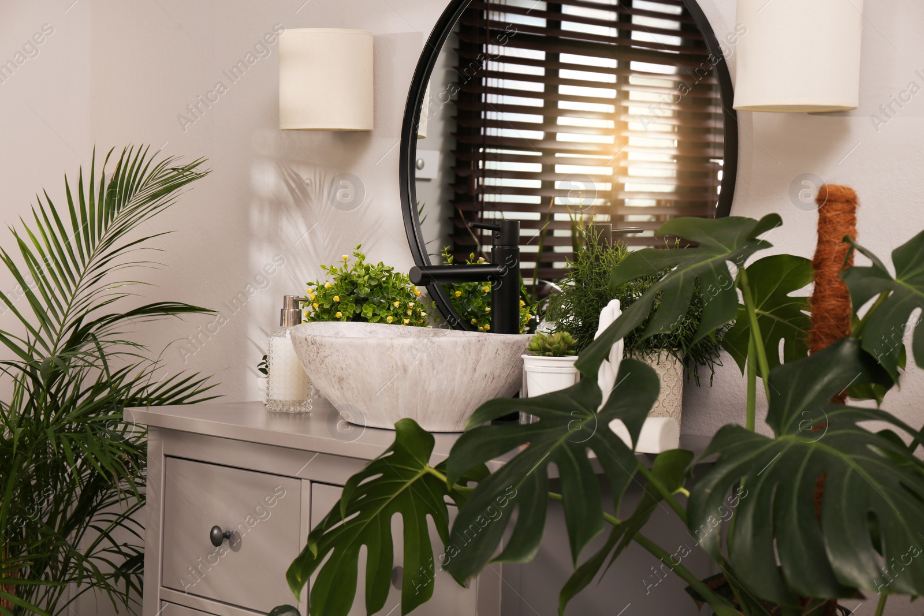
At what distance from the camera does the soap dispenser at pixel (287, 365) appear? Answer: Approx. 2.19 m.
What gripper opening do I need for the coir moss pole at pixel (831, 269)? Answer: Approx. 0.05 m.
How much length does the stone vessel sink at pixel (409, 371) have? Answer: Approx. 0.34 m.
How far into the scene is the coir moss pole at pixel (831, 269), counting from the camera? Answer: Approx. 1.58 m.
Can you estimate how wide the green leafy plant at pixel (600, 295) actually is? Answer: Approx. 0.27 m.
